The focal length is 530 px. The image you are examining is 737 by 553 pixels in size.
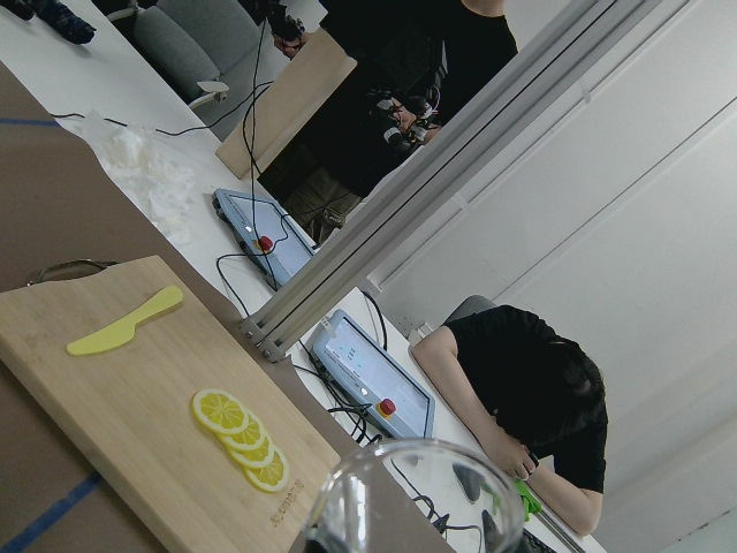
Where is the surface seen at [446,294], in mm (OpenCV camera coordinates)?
(372, 96, 2593)

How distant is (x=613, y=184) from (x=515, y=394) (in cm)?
142.1

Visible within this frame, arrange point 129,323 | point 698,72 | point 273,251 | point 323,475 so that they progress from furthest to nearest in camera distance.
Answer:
point 698,72 → point 273,251 → point 323,475 → point 129,323

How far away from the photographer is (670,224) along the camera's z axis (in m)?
2.295

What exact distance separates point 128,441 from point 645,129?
236.7 cm

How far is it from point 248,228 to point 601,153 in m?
1.788

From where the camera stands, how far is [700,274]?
231.8cm

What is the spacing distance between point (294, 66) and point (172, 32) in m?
1.334

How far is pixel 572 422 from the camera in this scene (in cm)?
122.1

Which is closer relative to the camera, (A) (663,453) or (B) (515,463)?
(B) (515,463)

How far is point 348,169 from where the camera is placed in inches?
63.23

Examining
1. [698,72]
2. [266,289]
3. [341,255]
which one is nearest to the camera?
[341,255]

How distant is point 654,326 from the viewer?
2410 mm

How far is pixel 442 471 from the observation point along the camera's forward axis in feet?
0.474

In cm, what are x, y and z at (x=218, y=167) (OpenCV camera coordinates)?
(-35.8, -25.3, 125.8)

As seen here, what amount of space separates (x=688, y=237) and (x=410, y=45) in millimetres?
1753

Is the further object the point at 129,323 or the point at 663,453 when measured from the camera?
the point at 663,453

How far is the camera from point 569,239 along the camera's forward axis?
2400 millimetres

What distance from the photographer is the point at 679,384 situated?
244.0 centimetres

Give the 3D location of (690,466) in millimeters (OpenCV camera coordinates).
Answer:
(1285, 767, 2128)

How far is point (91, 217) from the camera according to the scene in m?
0.625

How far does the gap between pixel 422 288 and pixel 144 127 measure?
5.592ft

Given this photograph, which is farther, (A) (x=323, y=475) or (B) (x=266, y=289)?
(B) (x=266, y=289)
